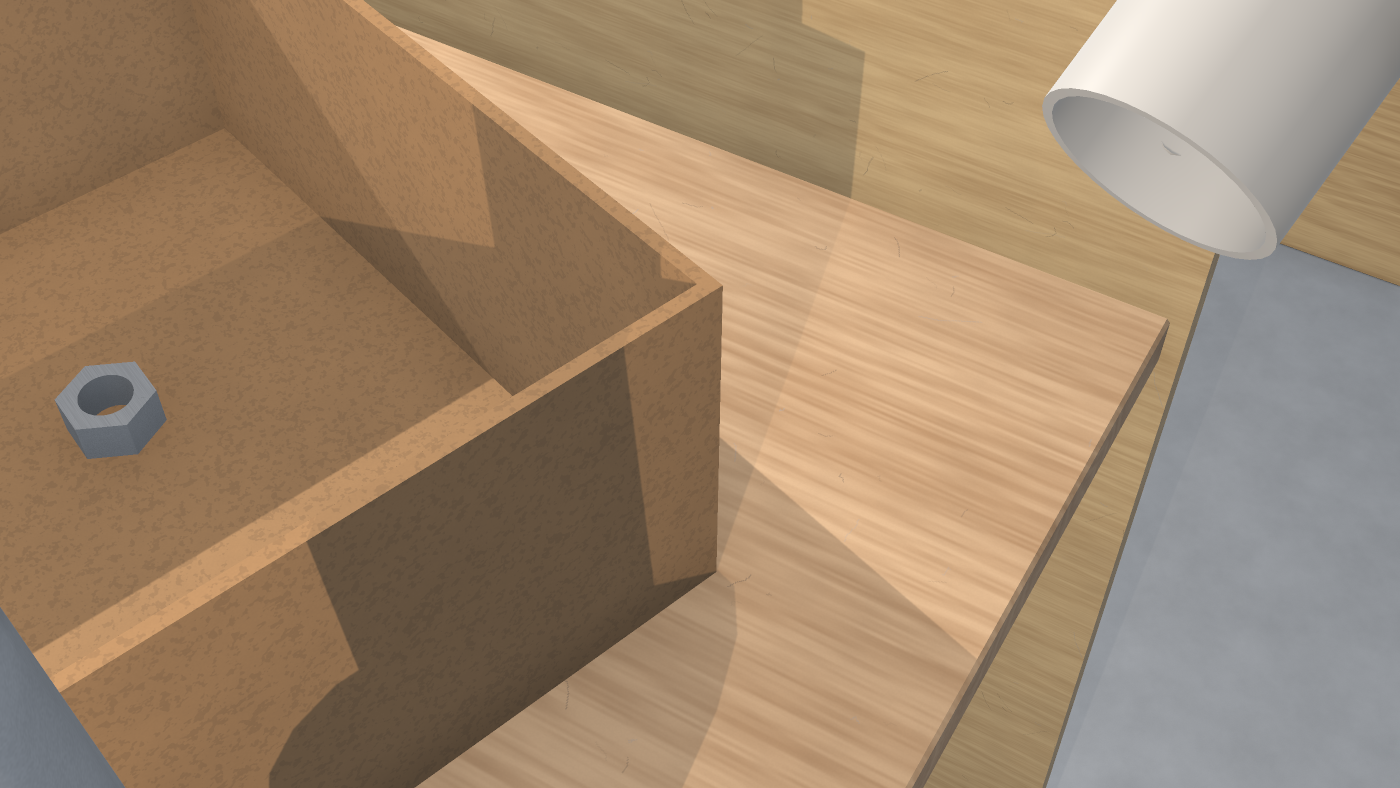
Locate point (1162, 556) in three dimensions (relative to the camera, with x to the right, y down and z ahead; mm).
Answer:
(460, 162, 1652)

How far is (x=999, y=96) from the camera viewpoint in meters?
0.775

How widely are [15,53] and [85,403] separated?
0.582ft

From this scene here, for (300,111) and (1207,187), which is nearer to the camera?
(1207,187)

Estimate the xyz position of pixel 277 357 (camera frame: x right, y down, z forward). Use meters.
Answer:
(-0.200, -0.017, 0.785)

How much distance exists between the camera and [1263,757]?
4.927 feet

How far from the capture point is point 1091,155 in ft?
1.455

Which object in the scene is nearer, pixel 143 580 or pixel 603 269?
pixel 603 269

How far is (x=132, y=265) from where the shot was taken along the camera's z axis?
0.827m

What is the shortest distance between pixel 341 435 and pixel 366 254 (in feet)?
0.376

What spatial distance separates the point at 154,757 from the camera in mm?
516

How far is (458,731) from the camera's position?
63.6 centimetres

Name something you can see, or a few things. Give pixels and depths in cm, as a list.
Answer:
- nut (103,395): 75.7 cm

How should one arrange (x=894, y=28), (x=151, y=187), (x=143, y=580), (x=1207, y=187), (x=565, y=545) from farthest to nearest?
(x=151, y=187) > (x=894, y=28) > (x=143, y=580) > (x=565, y=545) > (x=1207, y=187)

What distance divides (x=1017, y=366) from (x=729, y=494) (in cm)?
15.8

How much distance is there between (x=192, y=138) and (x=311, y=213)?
9.1 centimetres

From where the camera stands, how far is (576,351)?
68.9 centimetres

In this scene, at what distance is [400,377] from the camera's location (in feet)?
2.549
